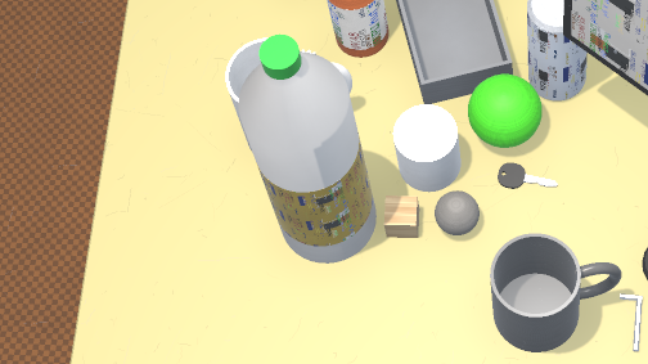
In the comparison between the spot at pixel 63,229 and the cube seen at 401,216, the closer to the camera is the cube seen at 401,216.
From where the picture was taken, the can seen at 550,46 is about 1.43 meters away.
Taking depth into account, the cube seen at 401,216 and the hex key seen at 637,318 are 0.22 meters apart.
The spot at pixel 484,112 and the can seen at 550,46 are 0.08 meters apart.
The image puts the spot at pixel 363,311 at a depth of 1.46 meters.
